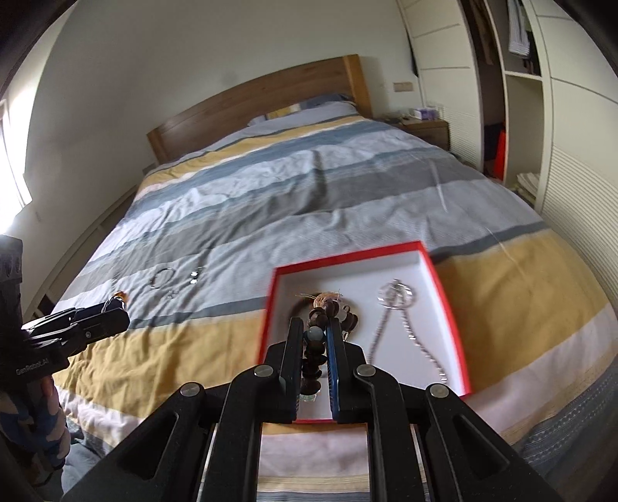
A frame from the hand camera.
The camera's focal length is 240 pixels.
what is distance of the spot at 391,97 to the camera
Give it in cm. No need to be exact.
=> 153cm
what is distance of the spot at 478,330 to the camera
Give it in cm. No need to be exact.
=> 21cm
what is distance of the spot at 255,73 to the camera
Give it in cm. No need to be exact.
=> 135cm
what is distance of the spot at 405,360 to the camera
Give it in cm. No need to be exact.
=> 23cm
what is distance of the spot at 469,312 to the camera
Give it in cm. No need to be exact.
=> 23cm
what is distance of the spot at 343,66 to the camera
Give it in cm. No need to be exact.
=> 133cm
